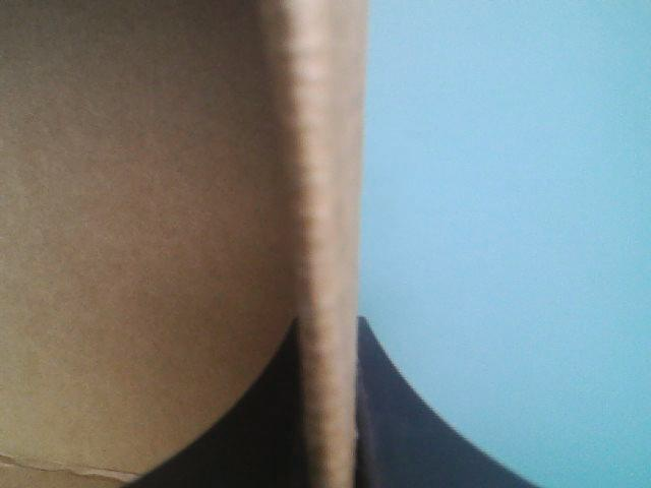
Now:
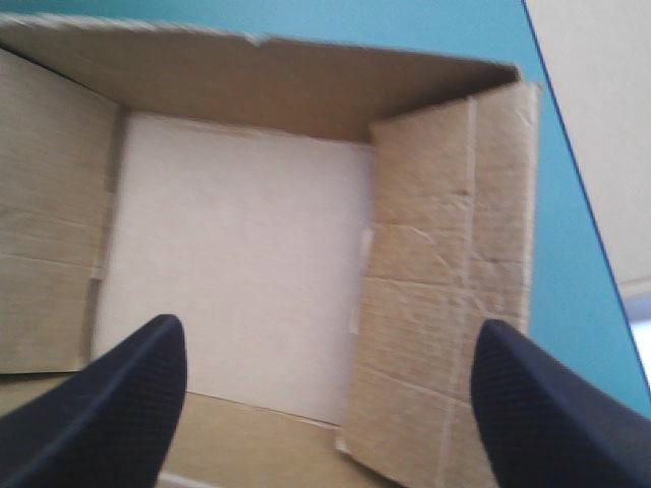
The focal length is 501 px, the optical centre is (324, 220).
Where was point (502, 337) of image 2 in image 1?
on the gripper
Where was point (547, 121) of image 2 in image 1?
out of view
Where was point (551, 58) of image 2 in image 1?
out of view
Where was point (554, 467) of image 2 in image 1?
on the gripper
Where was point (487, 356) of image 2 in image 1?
on the gripper
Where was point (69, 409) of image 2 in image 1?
on the gripper
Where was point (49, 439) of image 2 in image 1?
on the gripper
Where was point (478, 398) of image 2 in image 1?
on the gripper
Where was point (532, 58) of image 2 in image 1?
out of view
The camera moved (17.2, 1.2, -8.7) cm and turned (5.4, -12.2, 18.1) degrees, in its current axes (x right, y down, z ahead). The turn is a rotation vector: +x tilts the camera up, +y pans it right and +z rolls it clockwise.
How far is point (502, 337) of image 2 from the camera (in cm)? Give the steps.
Match in image 1: it moves with the camera, so can't triangulate
Depth ≈ 10.8 cm
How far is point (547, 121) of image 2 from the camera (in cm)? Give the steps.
Match in image 1: out of view, so can't triangulate
Depth ≈ 31.5 cm
